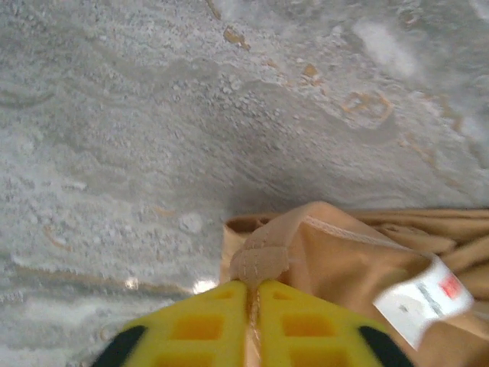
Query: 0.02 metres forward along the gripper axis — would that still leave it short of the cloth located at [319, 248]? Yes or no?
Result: Yes.
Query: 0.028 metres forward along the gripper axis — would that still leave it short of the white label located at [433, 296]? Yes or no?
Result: No.
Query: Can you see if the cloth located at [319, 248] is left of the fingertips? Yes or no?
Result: No.
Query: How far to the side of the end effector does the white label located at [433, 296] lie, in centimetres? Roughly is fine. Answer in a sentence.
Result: I need to move sideways to line up with the white label located at [433, 296], and the move is 7 centimetres to the right.
